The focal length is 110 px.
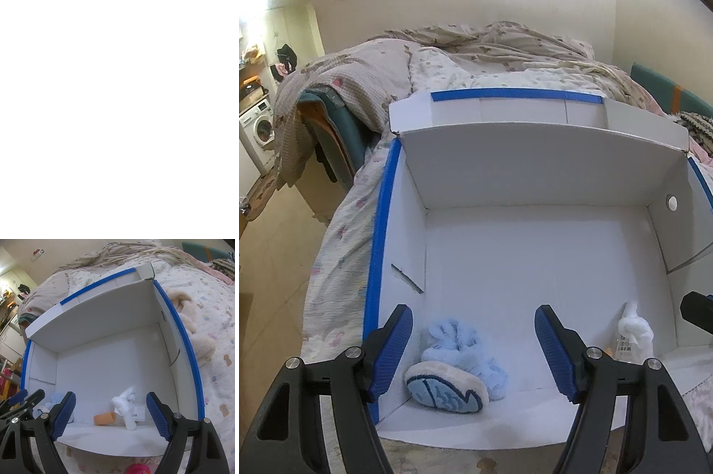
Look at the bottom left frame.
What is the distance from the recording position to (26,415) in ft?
0.302

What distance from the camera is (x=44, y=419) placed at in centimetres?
5.8

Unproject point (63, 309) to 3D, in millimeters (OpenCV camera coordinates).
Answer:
(-226, -209, 410)

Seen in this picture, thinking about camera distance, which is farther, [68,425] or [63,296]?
[63,296]

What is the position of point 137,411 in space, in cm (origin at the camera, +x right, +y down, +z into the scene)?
(3.8, 10.0, 18.6)

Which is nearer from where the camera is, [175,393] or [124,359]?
[175,393]

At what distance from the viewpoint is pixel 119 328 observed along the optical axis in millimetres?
259

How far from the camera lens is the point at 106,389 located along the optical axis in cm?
23.6

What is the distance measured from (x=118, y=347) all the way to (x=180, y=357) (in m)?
0.154

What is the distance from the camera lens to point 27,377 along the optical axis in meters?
0.209

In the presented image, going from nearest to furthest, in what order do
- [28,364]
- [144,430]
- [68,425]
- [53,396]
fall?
1. [144,430]
2. [68,425]
3. [28,364]
4. [53,396]

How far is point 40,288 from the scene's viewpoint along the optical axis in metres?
0.543

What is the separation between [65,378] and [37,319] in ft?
0.708

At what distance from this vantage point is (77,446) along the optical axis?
0.322ft

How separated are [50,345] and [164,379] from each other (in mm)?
314

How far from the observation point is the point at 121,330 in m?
0.268

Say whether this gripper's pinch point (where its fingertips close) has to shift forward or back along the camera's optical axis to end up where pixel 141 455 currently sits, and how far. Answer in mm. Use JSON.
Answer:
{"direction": "back", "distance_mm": 53}

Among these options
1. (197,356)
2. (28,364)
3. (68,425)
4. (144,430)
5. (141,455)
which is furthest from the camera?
(28,364)

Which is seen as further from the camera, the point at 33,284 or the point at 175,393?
the point at 33,284

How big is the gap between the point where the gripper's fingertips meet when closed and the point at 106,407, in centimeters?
11.3

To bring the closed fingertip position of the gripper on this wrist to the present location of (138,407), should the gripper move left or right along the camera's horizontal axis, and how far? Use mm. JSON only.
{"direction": "right", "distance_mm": 46}

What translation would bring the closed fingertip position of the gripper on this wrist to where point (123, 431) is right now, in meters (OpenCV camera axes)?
(0.017, 0.079, 0.029)

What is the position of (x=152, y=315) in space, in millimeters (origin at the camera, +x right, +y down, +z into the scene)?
(76, -90, 222)

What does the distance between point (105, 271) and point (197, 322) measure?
1.125 meters

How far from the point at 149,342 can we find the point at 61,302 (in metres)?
0.407

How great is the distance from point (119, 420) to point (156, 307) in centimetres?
23.6

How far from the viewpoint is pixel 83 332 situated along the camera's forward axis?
259 millimetres
